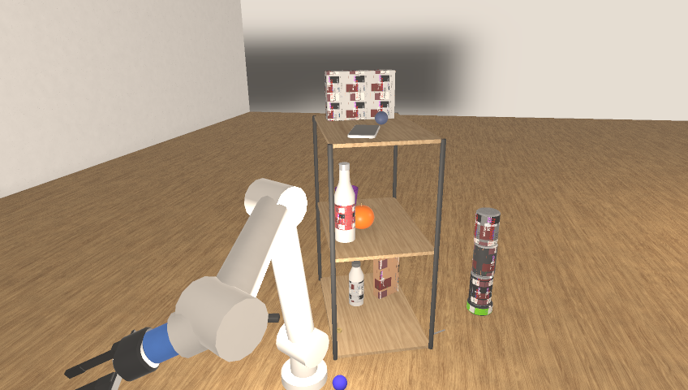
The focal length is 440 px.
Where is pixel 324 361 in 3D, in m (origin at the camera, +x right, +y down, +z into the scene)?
(-0.056, 0.467, 1.225)

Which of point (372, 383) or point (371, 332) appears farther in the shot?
point (371, 332)

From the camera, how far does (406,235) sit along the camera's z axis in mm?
1316

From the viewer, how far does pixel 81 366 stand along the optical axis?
714mm

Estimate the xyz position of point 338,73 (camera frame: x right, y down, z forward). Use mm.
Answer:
(-16, -377, 1352)

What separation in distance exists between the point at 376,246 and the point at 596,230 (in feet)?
4.712

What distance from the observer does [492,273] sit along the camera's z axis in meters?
1.425

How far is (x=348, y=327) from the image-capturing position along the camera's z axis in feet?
4.619

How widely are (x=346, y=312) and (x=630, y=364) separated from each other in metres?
0.851

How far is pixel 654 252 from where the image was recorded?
1.895 meters

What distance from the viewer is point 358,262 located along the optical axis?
148.6 centimetres

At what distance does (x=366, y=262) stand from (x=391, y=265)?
1.015 ft

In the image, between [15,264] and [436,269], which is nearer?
[436,269]

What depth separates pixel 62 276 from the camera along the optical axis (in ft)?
5.785

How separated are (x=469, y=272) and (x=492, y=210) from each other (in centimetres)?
44.7

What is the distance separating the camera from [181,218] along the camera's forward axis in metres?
2.346

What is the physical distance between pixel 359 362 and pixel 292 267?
0.429m

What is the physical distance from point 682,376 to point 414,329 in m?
0.733

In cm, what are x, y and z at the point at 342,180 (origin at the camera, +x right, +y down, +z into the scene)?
(-0.3, -4.0, 122.6)

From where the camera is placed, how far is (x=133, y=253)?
1956mm

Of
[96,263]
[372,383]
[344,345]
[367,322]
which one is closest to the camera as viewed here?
[372,383]

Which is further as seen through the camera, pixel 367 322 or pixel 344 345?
pixel 367 322

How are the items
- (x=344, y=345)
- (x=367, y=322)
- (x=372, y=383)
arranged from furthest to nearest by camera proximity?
(x=367, y=322) → (x=344, y=345) → (x=372, y=383)
